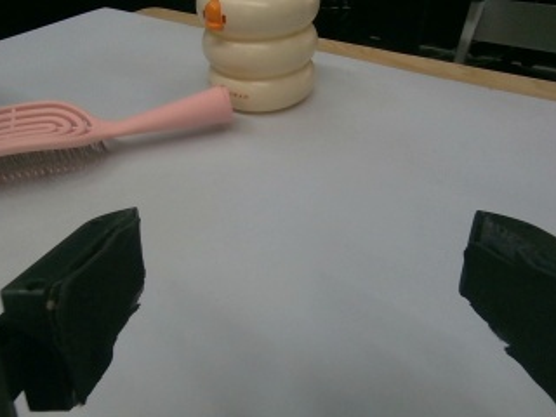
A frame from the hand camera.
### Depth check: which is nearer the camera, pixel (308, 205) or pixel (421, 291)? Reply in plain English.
Pixel (421, 291) is in front.

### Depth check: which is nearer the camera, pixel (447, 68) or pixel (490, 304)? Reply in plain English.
Pixel (490, 304) is in front.

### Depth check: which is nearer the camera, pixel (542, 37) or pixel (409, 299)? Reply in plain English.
Pixel (409, 299) is in front.

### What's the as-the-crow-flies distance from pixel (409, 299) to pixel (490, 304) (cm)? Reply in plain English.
roughly 12.2 cm

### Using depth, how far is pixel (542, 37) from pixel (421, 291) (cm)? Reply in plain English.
161.7 cm or so.

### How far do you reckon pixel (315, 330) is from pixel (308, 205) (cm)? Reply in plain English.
9.0 cm or so.

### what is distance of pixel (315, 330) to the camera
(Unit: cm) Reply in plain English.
About 18.4 cm from the camera.

